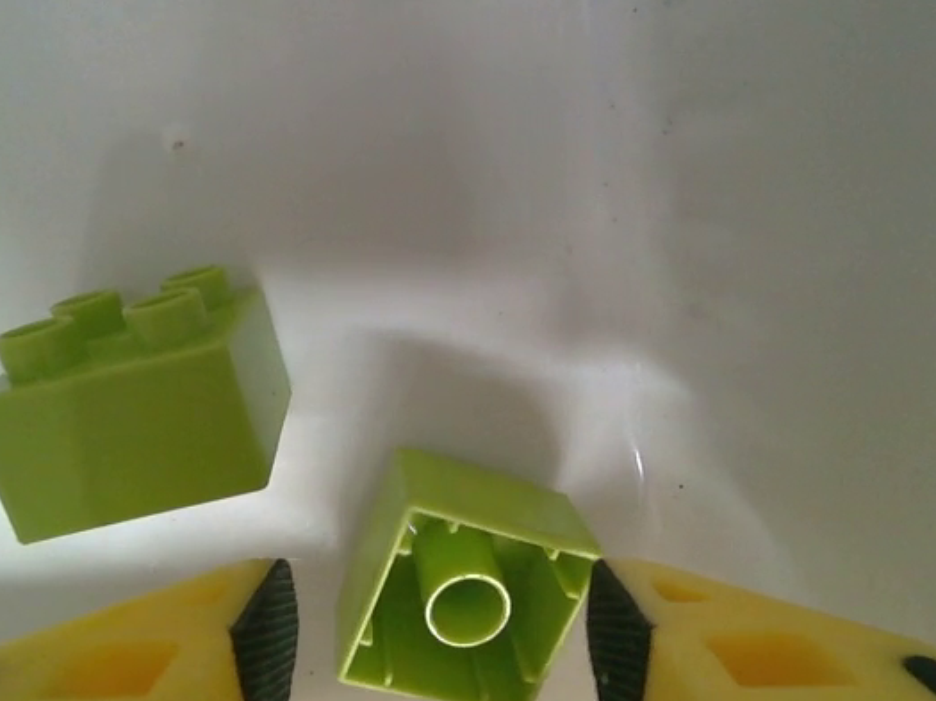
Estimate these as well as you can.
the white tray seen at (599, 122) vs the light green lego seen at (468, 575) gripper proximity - The light green lego
